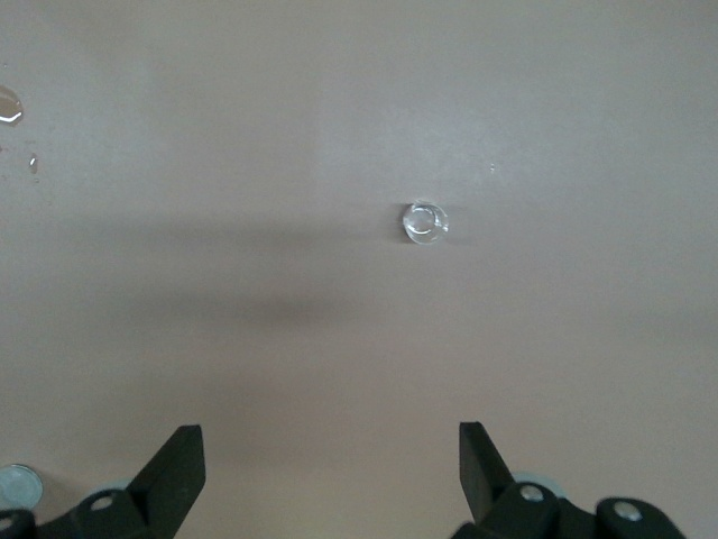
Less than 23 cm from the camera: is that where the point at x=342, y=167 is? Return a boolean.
False
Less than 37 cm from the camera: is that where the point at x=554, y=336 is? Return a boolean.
False
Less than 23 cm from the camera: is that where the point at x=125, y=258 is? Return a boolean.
False
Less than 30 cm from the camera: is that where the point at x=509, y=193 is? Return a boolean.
False
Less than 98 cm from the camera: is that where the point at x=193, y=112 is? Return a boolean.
True
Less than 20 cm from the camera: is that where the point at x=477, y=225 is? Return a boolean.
False
